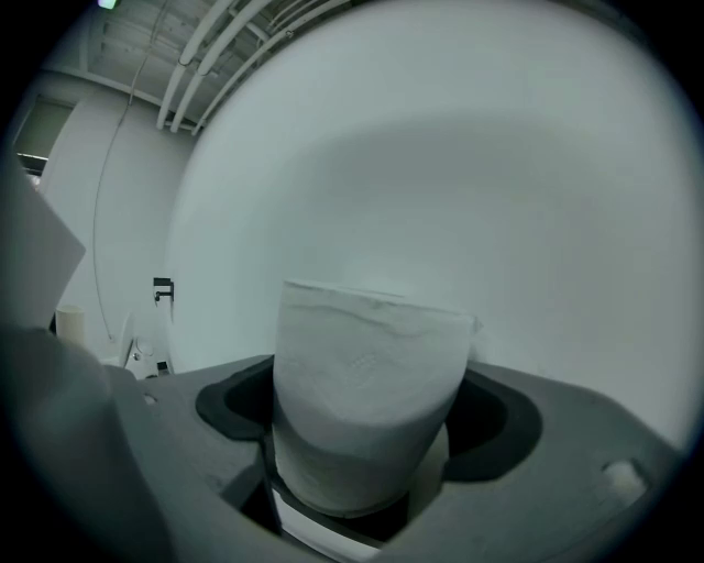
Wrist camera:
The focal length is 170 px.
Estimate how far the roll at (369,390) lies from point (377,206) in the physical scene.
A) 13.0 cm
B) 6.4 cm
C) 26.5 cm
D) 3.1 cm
A

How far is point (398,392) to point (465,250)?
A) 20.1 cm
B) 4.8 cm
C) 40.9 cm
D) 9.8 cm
D

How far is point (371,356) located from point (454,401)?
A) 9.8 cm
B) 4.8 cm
B

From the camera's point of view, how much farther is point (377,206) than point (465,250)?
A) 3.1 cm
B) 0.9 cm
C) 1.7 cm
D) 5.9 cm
A

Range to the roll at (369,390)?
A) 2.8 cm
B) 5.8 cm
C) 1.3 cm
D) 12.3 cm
B

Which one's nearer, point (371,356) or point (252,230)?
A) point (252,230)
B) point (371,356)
B

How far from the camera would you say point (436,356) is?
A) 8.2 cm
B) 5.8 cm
B

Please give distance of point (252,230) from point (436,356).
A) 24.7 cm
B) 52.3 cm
A

